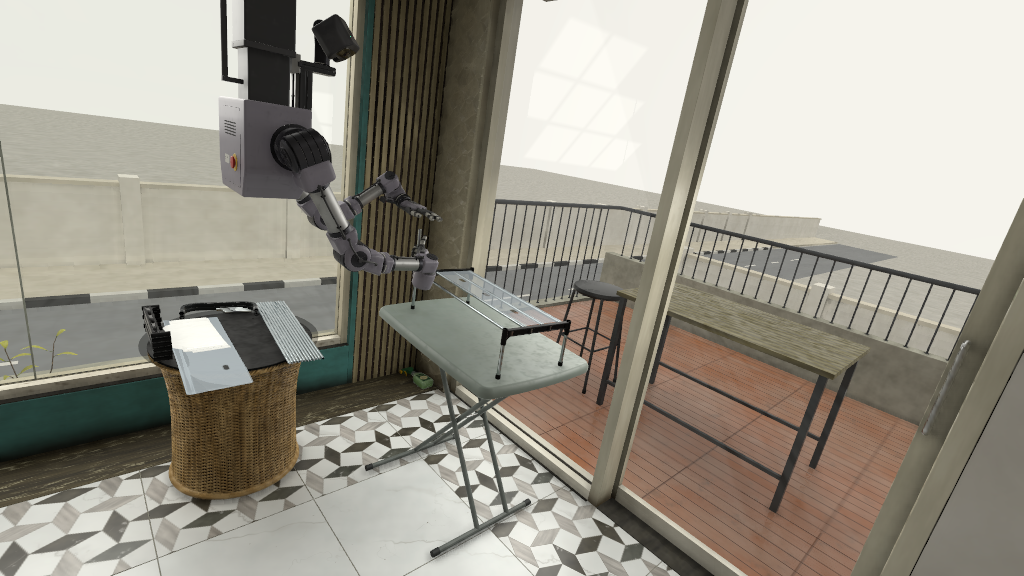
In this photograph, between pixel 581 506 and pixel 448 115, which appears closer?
pixel 581 506

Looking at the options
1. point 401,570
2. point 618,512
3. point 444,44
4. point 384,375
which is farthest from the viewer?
point 384,375

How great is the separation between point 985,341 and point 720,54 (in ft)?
3.69

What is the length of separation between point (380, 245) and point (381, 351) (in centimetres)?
65.2

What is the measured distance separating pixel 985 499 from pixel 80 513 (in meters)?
2.73

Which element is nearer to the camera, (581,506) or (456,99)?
(581,506)

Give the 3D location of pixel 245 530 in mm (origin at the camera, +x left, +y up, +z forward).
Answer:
(955, -869, 1686)

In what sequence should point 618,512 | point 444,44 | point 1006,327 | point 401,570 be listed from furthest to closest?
point 444,44 → point 618,512 → point 401,570 → point 1006,327

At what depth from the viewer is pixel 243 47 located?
1262 mm

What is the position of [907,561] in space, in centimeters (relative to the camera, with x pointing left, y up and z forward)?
(-106.9, -73.9, 127.2)

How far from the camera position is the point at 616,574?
1.75 m

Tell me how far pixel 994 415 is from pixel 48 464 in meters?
3.07

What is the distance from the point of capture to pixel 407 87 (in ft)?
7.93

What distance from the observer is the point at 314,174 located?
4.101ft

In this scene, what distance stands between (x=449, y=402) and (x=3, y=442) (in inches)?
66.70

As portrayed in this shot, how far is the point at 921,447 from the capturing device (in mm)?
1315

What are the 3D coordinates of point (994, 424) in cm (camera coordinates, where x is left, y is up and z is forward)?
(-115.4, -32.7, 112.6)

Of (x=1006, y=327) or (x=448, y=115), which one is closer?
(x=1006, y=327)

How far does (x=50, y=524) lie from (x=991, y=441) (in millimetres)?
2788

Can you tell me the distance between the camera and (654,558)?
6.062ft

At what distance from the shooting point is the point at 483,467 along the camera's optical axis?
7.250ft

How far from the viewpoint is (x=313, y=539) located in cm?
169.4

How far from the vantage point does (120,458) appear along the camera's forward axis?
1.92 m
